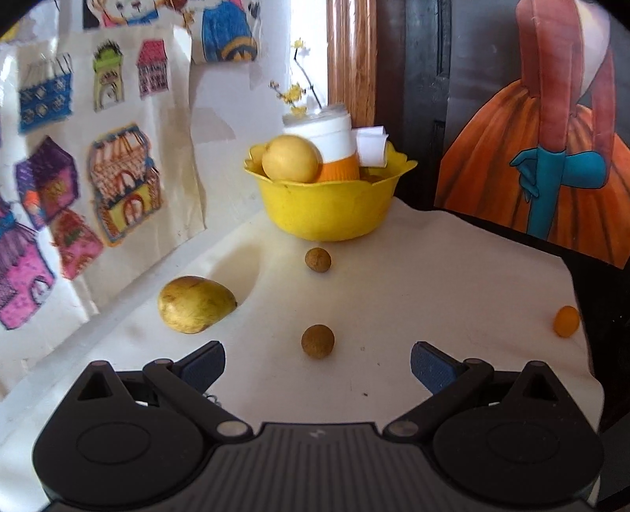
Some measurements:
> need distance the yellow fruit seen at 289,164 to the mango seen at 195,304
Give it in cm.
~16.0 centimeters
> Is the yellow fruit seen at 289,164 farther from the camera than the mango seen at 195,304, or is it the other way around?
The yellow fruit, I'd say.
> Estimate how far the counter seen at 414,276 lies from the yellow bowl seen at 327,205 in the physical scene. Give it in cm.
Just about 12.5 centimeters.
